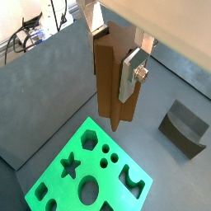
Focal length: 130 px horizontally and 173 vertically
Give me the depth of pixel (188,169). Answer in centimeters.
approximately 38.9 cm
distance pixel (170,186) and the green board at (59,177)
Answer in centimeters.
approximately 31.4 cm
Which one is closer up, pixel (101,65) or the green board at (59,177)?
pixel (101,65)
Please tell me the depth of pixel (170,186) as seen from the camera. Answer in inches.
approximately 14.5 in
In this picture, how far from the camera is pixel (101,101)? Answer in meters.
approximately 0.173 m
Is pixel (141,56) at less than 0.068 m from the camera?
no
